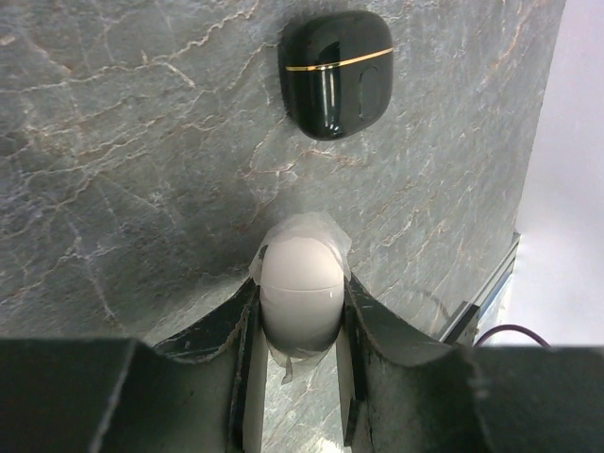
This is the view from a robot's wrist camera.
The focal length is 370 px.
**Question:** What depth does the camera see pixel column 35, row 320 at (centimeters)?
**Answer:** Roughly 9.6 cm

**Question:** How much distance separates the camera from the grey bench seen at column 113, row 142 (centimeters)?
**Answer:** Roughly 9.9 cm

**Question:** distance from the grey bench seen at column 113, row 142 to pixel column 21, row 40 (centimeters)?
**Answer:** Roughly 2.8 cm

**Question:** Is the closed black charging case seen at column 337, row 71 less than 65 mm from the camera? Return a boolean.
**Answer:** False

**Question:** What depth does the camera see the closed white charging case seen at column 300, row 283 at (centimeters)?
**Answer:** Roughly 11.2 cm

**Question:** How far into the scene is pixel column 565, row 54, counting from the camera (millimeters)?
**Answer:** Roughly 478 mm

